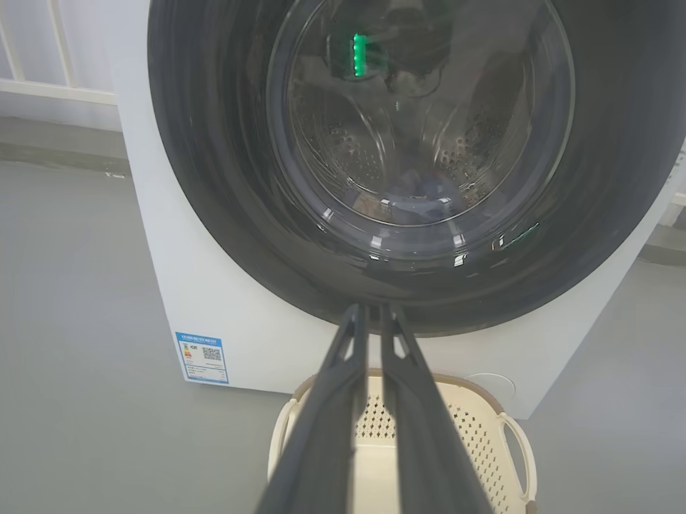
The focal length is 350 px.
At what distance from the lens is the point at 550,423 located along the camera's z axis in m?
0.59

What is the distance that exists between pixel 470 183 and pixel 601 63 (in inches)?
6.24

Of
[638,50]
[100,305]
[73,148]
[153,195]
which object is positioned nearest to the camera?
[638,50]

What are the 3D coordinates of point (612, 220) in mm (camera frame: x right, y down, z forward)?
(281, -39, 330)

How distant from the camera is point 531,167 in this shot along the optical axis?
35.2cm

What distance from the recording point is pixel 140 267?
0.89 metres

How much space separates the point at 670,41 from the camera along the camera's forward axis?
0.25 metres

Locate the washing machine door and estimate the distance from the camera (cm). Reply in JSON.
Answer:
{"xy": [419, 143], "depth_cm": 37.5}

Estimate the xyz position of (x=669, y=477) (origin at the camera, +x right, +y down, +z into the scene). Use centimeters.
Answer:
(57.2, 38.9, 50.5)

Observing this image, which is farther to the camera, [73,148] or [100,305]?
[73,148]

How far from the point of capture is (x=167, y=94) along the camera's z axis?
13.15 inches

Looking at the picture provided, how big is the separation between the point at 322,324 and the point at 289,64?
0.32 meters

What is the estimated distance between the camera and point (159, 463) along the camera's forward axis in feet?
1.65

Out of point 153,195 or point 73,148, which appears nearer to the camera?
point 153,195

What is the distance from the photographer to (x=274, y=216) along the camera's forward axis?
1.299 ft

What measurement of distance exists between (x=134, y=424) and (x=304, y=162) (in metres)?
0.48

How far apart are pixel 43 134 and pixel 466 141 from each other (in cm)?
149.9

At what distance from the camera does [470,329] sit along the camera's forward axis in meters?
0.42
